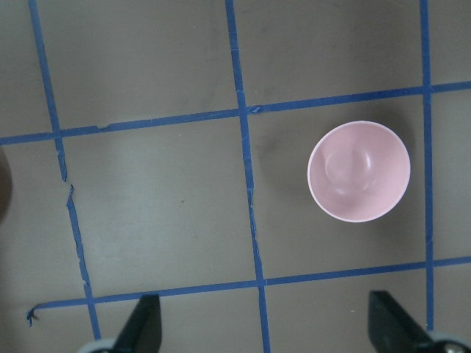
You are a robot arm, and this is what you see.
1. In the left-right direction, how far is the bowl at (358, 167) from the fingers in inches? Return JSON. Positive means right.
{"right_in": 5.7}
2. How far ahead along the tool axis is the bowl from the TCP in inches? Return JSON.
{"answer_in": 11.5}
3. Does the hand have to go higher or lower in its camera image to point at the bowl? Return JSON.
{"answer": "up"}
